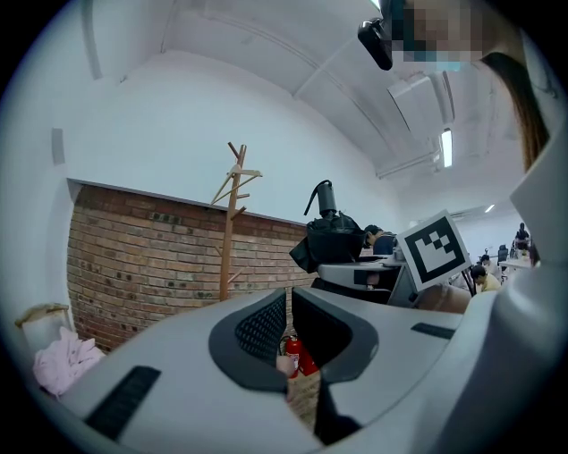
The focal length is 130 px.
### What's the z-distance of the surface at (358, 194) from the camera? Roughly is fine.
about 1801 mm

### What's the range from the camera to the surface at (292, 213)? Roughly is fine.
about 1081 mm

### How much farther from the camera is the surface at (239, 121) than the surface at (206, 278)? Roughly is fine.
about 136 mm

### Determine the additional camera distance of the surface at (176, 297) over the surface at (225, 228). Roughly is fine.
about 98 mm

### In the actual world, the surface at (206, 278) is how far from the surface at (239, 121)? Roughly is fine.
about 1247 mm

